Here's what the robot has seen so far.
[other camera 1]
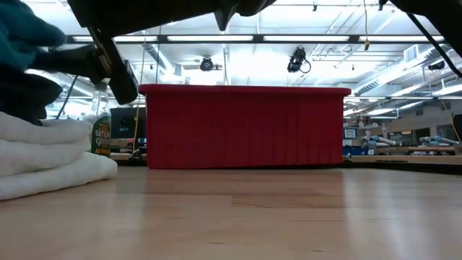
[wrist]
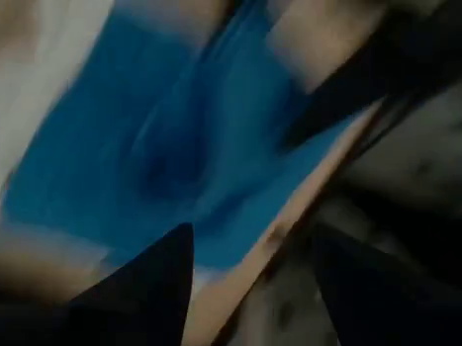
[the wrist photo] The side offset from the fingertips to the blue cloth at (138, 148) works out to 0.091 m to the left.
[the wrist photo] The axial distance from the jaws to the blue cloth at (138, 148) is 0.176 m.
